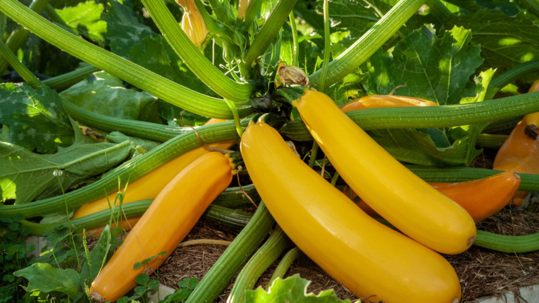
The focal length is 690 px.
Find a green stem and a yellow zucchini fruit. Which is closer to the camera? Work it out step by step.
Green stem: pixel (139, 210), depth ~ 74.0 cm
Yellow zucchini fruit: pixel (384, 178), depth ~ 63.8 cm
Comparison: 63.8 < 74.0
Answer: yellow zucchini fruit
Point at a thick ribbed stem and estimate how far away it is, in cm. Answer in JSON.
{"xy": [69, 78], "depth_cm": 99.8}
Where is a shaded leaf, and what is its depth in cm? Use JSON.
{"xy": [50, 279], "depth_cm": 65.1}
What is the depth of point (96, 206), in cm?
76.5
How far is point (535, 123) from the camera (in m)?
0.821
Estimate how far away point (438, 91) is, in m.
0.779
